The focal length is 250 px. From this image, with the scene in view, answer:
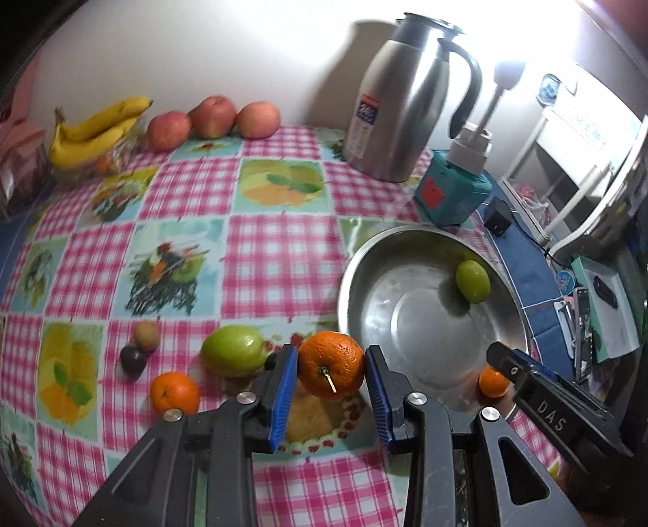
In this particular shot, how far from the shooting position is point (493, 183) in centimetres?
46.9

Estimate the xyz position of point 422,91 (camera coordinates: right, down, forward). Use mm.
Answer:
(120, -248, 230)

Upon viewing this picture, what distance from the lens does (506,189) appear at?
505mm

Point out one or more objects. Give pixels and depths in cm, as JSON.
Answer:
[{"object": "small brown fruit", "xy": [147, 335], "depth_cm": 15.5}, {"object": "teal box", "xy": [454, 191], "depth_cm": 26.6}, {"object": "steel jug", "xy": [399, 97], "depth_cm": 24.1}, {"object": "green fruit", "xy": [234, 356], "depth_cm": 15.5}, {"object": "dark fruit", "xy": [133, 361], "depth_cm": 14.6}, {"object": "steel bowl", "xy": [365, 260], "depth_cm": 22.3}]

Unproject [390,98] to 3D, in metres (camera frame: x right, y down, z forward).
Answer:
(0.079, -0.238, 0.244)

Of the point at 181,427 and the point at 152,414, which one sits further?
the point at 152,414

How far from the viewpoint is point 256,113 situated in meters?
0.306

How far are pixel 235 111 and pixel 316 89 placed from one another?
146 mm

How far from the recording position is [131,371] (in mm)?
144

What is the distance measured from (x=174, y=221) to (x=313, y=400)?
0.236m

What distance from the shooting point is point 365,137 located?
30.0 cm

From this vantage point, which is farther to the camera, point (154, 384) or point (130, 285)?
point (130, 285)

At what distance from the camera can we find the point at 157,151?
0.979ft

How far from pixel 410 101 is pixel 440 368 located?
31.7cm

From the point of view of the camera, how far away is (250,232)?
9.74 inches

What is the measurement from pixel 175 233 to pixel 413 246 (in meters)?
0.262

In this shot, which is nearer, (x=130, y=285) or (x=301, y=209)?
(x=130, y=285)

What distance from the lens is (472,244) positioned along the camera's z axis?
1.048 feet
